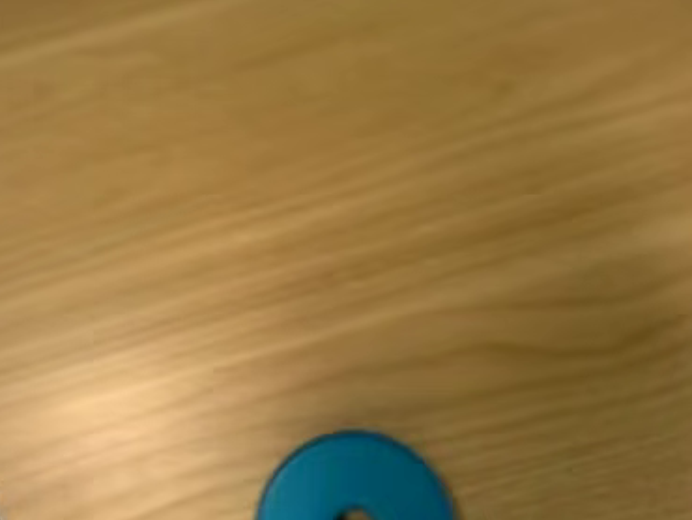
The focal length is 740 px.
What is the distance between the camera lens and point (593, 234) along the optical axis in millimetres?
295

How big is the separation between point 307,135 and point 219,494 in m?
0.153

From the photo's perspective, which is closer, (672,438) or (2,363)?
(672,438)

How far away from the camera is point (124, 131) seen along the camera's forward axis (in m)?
0.324

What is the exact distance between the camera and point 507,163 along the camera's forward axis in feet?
1.018

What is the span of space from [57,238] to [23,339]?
0.147 feet

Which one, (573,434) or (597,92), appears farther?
(597,92)

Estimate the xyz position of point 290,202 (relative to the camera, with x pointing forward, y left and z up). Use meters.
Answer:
(0.307, 0.023, 0.024)

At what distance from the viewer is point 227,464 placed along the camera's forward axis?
265 mm

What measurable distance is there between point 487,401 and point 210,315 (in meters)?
0.112

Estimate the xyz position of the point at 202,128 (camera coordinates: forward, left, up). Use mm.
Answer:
(323, 63, 58)

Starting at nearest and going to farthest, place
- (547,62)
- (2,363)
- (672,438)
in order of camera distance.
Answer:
(672,438) < (2,363) < (547,62)

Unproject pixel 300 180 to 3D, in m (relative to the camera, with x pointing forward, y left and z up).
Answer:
(0.311, 0.019, 0.033)

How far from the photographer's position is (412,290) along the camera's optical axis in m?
0.289

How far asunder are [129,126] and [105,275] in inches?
2.82

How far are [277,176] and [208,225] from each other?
0.036 meters

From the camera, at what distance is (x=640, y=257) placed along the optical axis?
29.1 centimetres

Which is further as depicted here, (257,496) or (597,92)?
(597,92)

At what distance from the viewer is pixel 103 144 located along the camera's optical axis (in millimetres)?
322

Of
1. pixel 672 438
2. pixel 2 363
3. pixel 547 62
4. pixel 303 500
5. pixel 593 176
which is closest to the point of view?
pixel 303 500

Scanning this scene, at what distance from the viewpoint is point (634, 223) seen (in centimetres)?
29.7

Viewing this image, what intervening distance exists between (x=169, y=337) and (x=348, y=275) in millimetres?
75

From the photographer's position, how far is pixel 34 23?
35.1 cm
